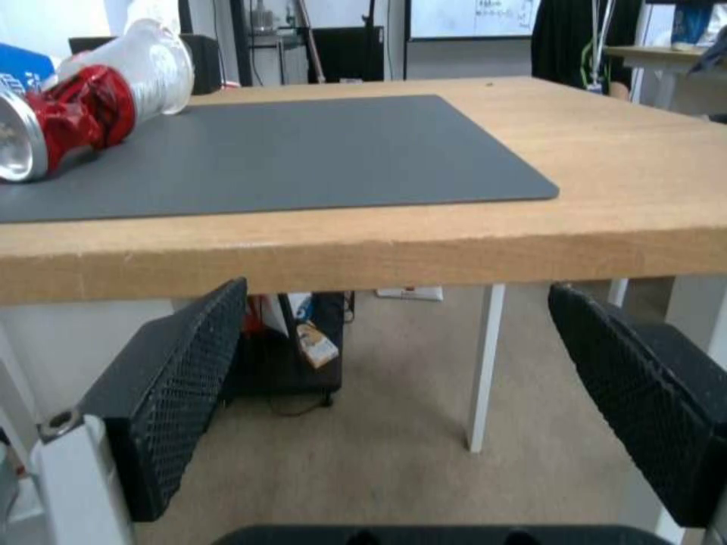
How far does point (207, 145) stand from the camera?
1.114ft

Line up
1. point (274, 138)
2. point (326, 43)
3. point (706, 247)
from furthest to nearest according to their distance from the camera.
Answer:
point (326, 43) > point (274, 138) > point (706, 247)

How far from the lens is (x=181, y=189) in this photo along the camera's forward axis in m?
0.24

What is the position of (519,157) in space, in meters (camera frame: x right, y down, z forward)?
(0.111, -0.063, 0.265)

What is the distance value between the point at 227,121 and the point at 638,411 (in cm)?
44.8

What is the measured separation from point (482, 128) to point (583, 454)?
0.91m

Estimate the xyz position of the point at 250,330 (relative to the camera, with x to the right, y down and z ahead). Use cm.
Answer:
(-39.8, 15.0, 127.4)

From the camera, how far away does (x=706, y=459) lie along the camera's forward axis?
6.6 cm

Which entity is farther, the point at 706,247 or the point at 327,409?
the point at 327,409

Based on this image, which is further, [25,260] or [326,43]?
[326,43]

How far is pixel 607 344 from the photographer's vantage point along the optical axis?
3.59 inches

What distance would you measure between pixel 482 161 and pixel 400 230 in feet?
0.37

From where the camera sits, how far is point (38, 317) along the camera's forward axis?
3.046 feet

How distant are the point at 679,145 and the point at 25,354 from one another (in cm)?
135.2

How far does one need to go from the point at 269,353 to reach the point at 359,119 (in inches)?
35.94

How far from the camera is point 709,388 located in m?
0.07

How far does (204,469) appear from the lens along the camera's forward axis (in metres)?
0.97

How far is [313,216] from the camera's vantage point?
198mm

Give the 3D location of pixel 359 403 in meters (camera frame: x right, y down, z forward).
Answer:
(-0.018, 0.307, 1.149)

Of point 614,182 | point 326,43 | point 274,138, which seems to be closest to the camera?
point 614,182

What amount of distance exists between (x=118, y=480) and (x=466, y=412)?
3.730 feet

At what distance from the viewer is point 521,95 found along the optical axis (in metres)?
0.53
